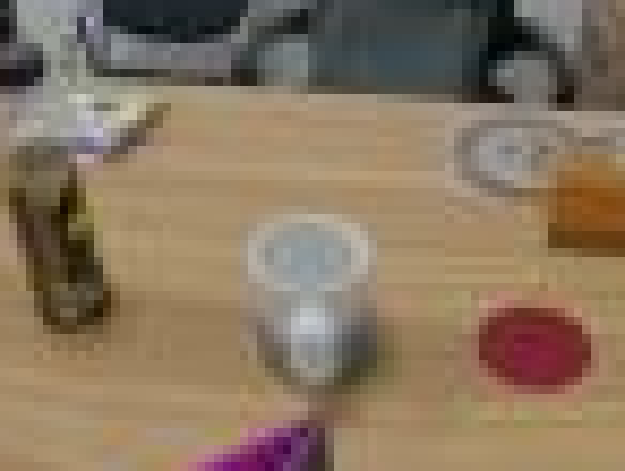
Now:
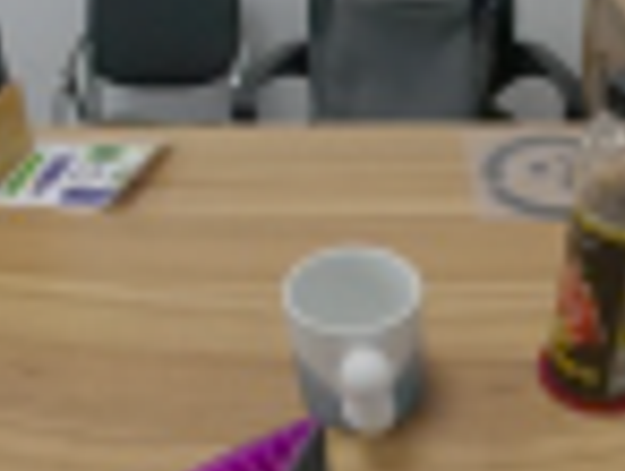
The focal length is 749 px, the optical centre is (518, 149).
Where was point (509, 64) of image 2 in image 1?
[507, 39]
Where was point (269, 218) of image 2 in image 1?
[251, 179]
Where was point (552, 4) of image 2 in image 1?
out of view
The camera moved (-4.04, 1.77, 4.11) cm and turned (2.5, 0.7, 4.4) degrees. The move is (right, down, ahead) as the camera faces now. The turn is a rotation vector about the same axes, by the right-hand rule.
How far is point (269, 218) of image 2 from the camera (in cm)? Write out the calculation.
In image 1: (251, 179)
Lens distortion: too large to triangulate
Depth by eye ≈ 68.0 cm
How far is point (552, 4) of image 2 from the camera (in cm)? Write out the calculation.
In image 1: out of view, so can't triangulate
Depth by eye ≈ 196.0 cm
